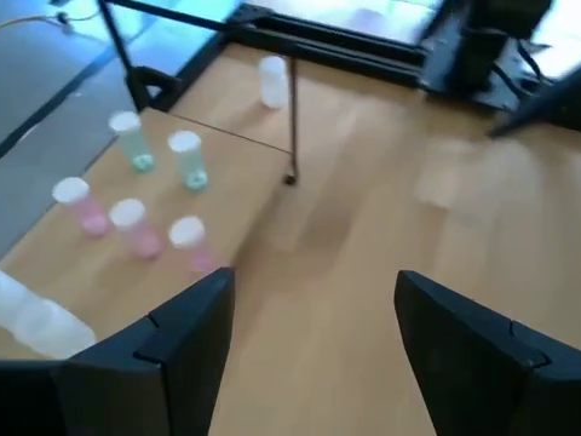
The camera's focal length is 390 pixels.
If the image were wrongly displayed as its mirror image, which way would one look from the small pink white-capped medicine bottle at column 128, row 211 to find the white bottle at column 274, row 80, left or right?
left
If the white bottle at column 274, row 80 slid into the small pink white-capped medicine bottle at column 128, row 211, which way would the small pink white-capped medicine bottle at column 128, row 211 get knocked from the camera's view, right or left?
left
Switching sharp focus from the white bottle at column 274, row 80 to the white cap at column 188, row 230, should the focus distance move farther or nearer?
nearer
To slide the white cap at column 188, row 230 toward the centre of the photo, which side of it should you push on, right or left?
left
